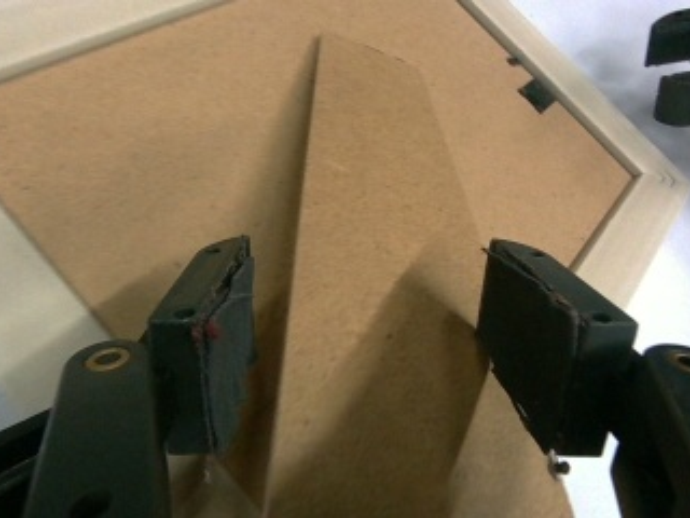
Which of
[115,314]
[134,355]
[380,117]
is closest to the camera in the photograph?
[134,355]

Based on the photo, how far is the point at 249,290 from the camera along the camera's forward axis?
9.3 centimetres

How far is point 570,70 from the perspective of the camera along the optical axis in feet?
0.726

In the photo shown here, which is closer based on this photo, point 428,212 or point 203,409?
point 203,409

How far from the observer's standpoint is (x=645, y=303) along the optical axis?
0.679 feet

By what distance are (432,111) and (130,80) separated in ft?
0.328

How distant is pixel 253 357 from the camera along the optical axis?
9.4cm

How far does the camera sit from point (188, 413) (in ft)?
0.235

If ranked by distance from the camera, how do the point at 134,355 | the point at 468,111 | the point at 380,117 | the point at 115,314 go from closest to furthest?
the point at 134,355, the point at 115,314, the point at 380,117, the point at 468,111

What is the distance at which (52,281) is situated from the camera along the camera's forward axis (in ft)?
0.349

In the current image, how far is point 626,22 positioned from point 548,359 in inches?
12.71

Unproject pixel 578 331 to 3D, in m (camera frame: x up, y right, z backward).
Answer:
(-0.011, 0.036, -0.073)

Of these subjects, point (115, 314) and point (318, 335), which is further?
point (115, 314)

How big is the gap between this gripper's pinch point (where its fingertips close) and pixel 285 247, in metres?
0.024

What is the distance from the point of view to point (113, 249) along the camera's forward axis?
11.8 centimetres

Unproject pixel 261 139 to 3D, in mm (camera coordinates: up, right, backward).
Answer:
(37, -25, -142)

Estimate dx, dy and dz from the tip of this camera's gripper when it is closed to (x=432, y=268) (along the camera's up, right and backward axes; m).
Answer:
(0.005, 0.015, 0.007)

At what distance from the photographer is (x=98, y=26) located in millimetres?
139

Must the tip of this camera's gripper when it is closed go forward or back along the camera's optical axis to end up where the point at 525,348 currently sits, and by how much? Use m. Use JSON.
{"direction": "back", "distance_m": 0.029}

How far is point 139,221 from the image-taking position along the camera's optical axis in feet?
0.395

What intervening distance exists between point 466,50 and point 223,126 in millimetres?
120

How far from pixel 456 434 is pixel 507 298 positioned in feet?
0.088

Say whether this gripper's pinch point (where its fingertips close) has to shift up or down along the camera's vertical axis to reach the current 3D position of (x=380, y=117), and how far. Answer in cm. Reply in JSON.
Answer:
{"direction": "up", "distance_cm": 5.2}

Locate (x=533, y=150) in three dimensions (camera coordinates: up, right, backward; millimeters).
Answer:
(44, 77, -194)

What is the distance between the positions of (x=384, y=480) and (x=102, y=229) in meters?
0.093

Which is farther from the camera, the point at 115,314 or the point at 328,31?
the point at 328,31

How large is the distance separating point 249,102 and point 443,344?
10.0 centimetres
